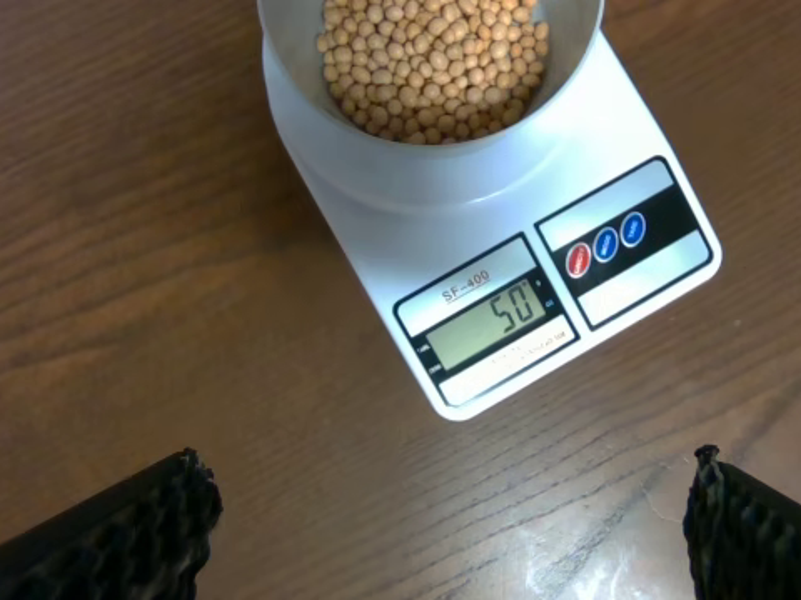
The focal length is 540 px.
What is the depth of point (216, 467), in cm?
25.5
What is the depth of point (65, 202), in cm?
26.2
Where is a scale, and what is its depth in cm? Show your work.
Position in the image: (516, 267)
Opposite edges: (332, 228), (622, 65)
Size in the image = √((622 - 332)² + (228 - 65)²) = 333 px
True size ≈ 15.1 cm
Distance from the camera = focal length · true size / size in the image = 540 · 15.1 / 333 = 24.5 cm
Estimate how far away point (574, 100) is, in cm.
24.3
